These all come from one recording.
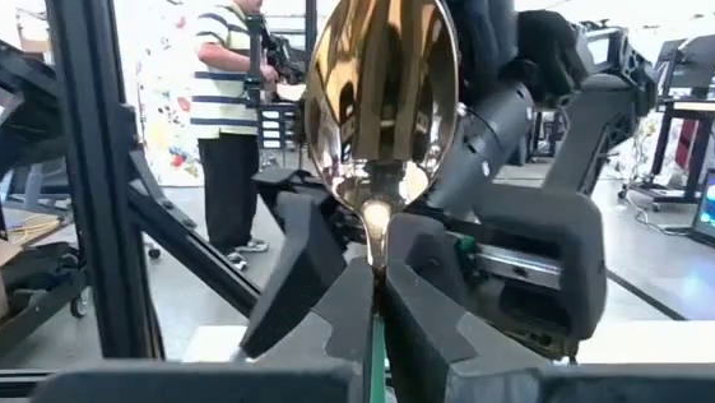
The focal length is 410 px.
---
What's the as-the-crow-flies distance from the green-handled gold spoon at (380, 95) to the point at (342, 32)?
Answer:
1.8 cm
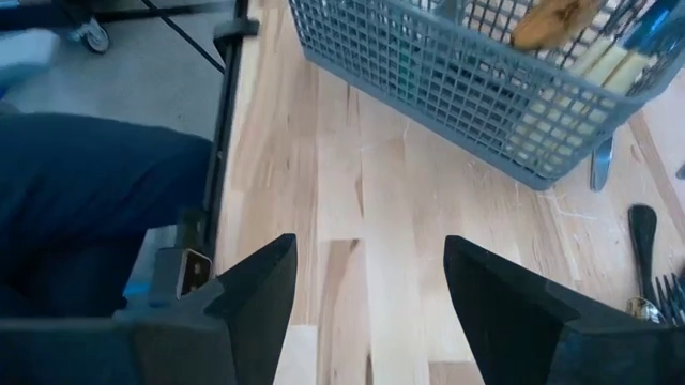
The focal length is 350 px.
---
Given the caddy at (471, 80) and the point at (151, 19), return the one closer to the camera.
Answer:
the caddy at (471, 80)
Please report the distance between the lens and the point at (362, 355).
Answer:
27.6 cm
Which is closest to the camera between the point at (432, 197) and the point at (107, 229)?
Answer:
the point at (432, 197)
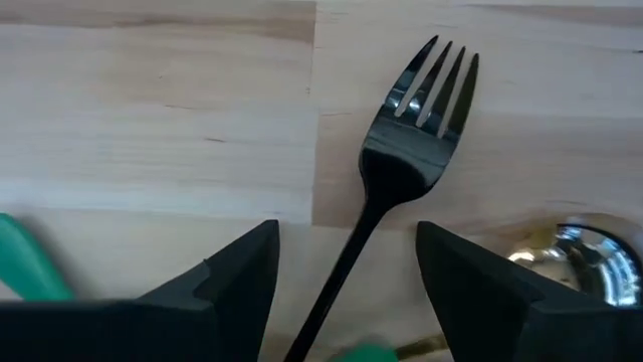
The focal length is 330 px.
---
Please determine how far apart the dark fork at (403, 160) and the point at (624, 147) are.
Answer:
7.5 cm
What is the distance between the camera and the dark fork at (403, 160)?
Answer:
10.1 cm
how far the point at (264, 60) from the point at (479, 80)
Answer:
7.6 cm
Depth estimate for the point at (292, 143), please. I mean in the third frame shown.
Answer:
11.3 cm
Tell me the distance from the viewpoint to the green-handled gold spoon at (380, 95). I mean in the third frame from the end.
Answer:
10.7 cm
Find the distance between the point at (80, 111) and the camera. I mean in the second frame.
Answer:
142.3 cm
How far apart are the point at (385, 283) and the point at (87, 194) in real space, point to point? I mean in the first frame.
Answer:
29.7 cm
